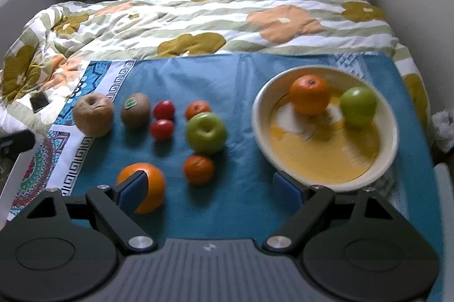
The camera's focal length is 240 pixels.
In a left-right mirrored copy of the photo, which side of the dark phone is the kiwi on, right or left? left
The gripper is over the kiwi and must go to the green apple. Which way across the image should it move, right or left? right
If the only one of the dark phone and the loose orange at column 155, row 186 left unmoved is the one nearest the lens, is the loose orange at column 155, row 186 left unmoved? yes
To put the green apple dead centre, is aiming the camera a bit more to the left the correct fix? no
Starting a slow upward pan at the bottom of the picture, which would a viewer see before the other: the green apple or the loose orange at column 155, row 186? the loose orange
